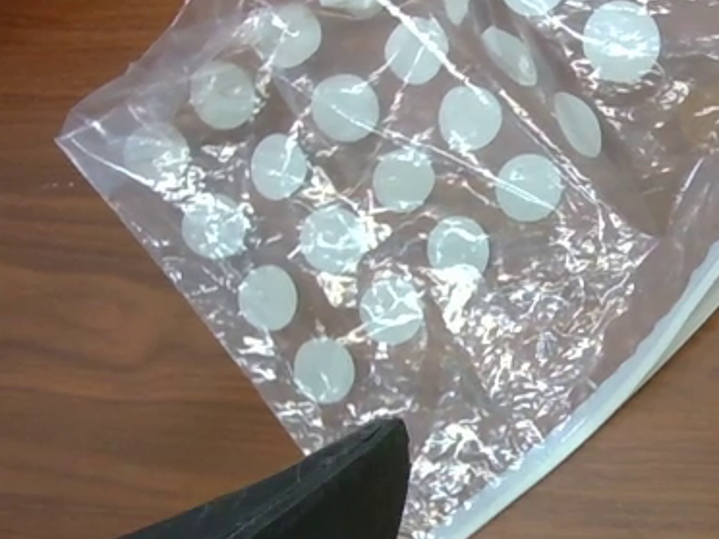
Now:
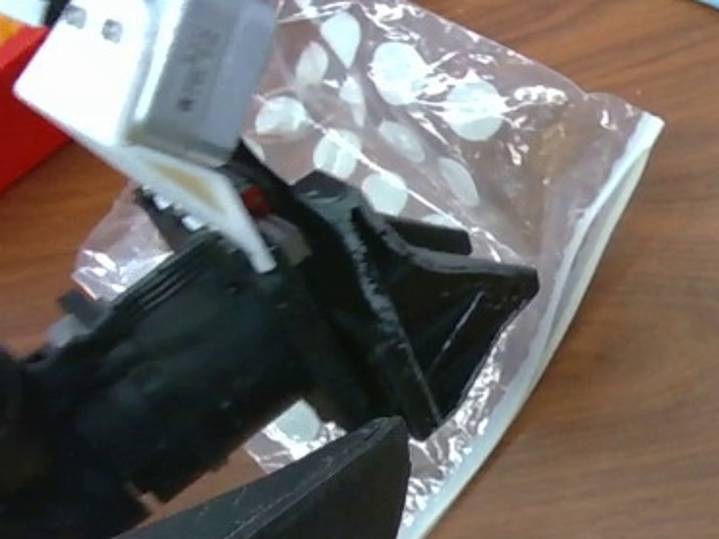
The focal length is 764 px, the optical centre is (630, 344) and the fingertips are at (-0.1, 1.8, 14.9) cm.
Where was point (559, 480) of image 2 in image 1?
[644, 503]
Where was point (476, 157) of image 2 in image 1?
[611, 102]
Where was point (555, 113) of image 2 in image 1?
out of view
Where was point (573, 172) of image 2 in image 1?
out of view
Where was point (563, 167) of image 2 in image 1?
out of view
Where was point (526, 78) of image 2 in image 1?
[704, 21]
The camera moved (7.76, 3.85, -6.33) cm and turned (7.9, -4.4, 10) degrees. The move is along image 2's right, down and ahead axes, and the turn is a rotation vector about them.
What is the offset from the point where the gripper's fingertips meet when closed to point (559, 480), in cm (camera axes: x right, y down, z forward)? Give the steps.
Same point in image 1: (644, 503)
Lens distortion: small
With the camera's turn undone = (644, 503) rotated by (-7.9, 4.4, -10) degrees = (743, 607)
Parallax in x = 743 − 559 = 184 px
Pixels from centre = 743 − 630 = 113 px
Depth = (focal length × move right − pixels from centre × move ahead) ÷ parallax = (764 × 7.76 − 113 × (-6.33)) ÷ 184 = (5928.64 − (-715.29)) ÷ 184 = 6643.93 ÷ 184 = 36.1 cm
Right of the camera = (x − centre x) × depth ÷ focal length = (559 − 630) × 36.1 ÷ 764 = -3.4 cm
Down from the camera = (y − centre y) × depth ÷ focal length = (480 − 344) × 36.1 ÷ 764 = 6.4 cm
From the fingertips = (right, down, depth) − fingertips = (-3.4, 6.4, 36.1) − (-0.1, 1.8, 14.9) = (-3.3, 4.6, 21.2) cm
Between the fingers? no
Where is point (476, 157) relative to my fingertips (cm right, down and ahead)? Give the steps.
Same point in image 1: (611, 102)
Lens distortion: small
With the camera's turn undone = (611, 102) rotated by (-7.9, 4.4, -10) degrees = (638, 215)
Parallax in x = 638 − 476 = 162 px
Pixels from centre = 638 − 630 = 8 px
Depth = (focal length × move right − pixels from centre × move ahead) ÷ parallax = (764 × 7.76 − 8 × (-6.33)) ÷ 162 = (5928.64 − (-50.64)) ÷ 162 = 5979.28 ÷ 162 = 36.9 cm
Right of the camera = (x − centre x) × depth ÷ focal length = (476 − 630) × 36.9 ÷ 764 = -7.4 cm
Down from the camera = (y − centre y) × depth ÷ focal length = (157 − 344) × 36.9 ÷ 764 = -9.0 cm
From the fingertips = (right, down, depth) − fingertips = (-7.4, -9.0, 36.9) − (-0.1, 1.8, 14.9) = (-7.3, -10.8, 22.0) cm
Between the fingers? no
